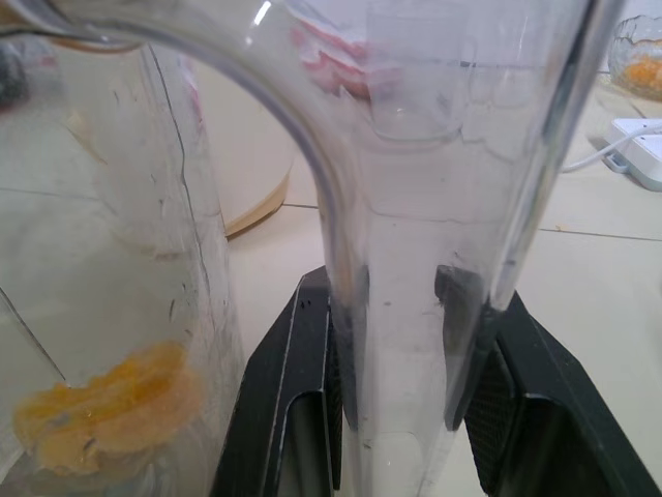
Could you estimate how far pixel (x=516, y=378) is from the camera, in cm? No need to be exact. 6 cm.
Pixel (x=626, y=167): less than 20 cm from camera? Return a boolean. False
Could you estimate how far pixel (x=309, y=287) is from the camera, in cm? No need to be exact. 8 cm.
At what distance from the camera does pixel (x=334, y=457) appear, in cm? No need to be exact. 7 cm.
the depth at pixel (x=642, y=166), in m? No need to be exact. 0.32 m.
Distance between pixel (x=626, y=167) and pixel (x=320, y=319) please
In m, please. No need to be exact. 0.36 m.
